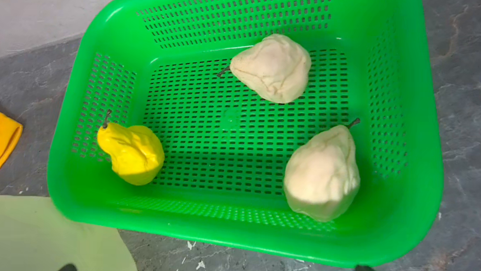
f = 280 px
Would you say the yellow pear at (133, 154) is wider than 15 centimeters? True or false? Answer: false
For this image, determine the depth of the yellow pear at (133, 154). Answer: Approximately 33.0 centimeters.
